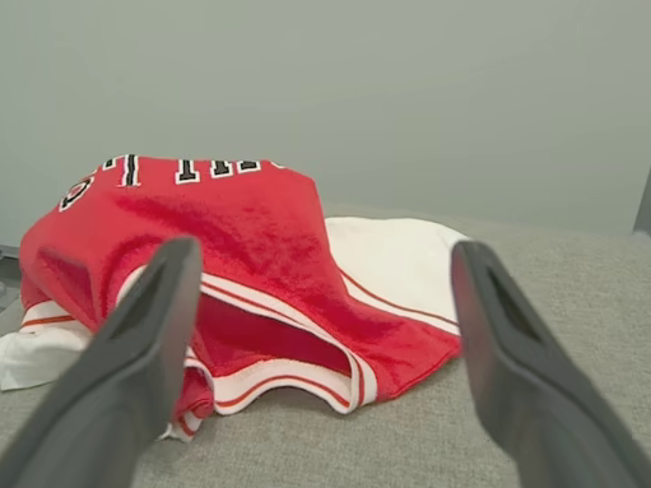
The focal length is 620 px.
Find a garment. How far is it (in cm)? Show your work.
Location: (325, 307)
Edge pixels: (205, 417), (276, 165)
Span in pixels = sqrt((276 - 205)**2 + (417 - 165)**2) = 262 px
True span ~ 13.7 cm
Distance from the camera = focal length * true span / span in pixels = 620 * 13.7 / 262 = 32.4 cm
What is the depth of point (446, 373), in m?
0.32
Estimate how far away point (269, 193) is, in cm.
33.7
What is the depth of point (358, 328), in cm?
32.4
